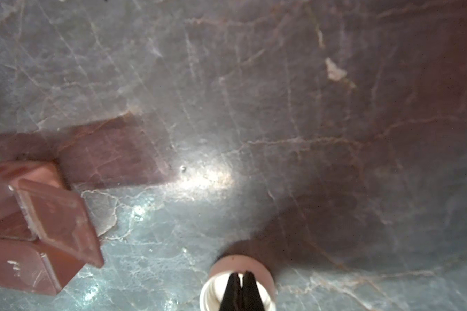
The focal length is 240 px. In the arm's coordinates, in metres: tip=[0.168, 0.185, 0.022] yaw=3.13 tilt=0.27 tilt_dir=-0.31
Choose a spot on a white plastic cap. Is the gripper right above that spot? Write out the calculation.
White plastic cap: pixel (264, 277)
Spot straight below the gripper: (242, 264)
Error right in the image: about 0.010 m
Error up in the image: about -0.003 m
Image right, in the arm's axes = (cos(yaw), sin(yaw)) = (cos(3.13), sin(3.13)) = (-1.000, 0.012)
Image up, in the arm's axes = (-sin(yaw), cos(yaw)) = (-0.012, -1.000)
Move = error right * image right + error up * image up = 0.010 * (-1.000, 0.012) + (-0.003) * (-0.012, -1.000) = (-0.010, 0.003) m
Target = tip + move = (0.168, 0.185) + (-0.010, 0.003) = (0.158, 0.188) m
Distance to move = sqrt((-0.010)^2 + 0.003^2) = 0.010 m
Lined up (within 0.02 m)? 0.010 < 0.02, so yes
